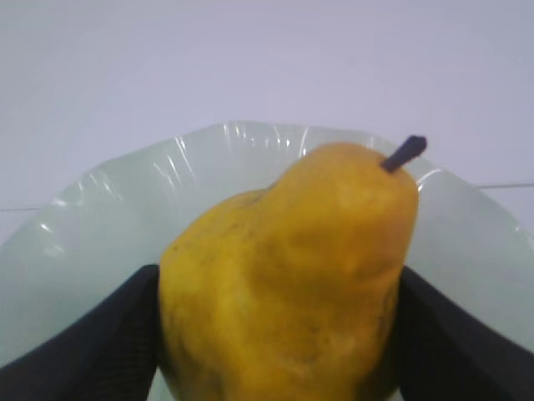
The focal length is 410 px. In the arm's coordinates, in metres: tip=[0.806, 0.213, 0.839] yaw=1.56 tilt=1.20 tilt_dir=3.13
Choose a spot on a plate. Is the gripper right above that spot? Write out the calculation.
Plate: pixel (112, 223)
Going straight down, the gripper lands at: (271, 397)
Error right in the picture ≈ -0.073 m
Error up in the picture ≈ 0.058 m
Picture right, in the arm's axes = (cos(yaw), sin(yaw)) = (cos(1.56), sin(1.56)) = (0.011, 1.000)
Picture up, in the arm's axes = (-sin(yaw), cos(yaw)) = (-1.000, 0.011)
Move = error right * picture right + error up * picture up = -0.073 * (0.011, 1.000) + 0.058 * (-1.000, 0.011) = (-0.059, -0.072) m
Goal = tip + move = (0.806, 0.213) + (-0.059, -0.072) = (0.747, 0.141) m
Distance to move = sqrt((-0.059)^2 + (-0.072)^2) = 0.093 m
Lined up (within 0.02 m)? 0.093 >= 0.02, so no
